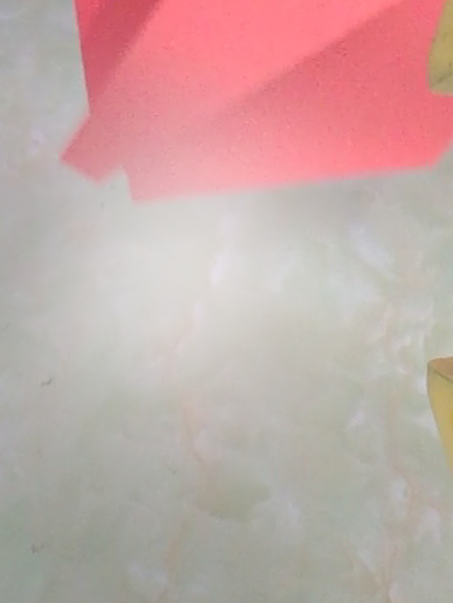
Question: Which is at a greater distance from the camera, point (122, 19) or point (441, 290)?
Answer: point (441, 290)

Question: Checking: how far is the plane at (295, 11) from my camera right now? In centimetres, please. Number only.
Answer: 17

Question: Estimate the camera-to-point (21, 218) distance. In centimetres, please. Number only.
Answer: 27

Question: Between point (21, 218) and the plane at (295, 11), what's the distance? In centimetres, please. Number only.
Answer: 15

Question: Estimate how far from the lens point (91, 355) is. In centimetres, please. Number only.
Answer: 23

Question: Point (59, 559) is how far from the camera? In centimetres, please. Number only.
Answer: 19

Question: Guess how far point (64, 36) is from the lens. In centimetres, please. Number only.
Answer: 35

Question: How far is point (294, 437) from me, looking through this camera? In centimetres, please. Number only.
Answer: 21

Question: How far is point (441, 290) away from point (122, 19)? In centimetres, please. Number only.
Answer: 14

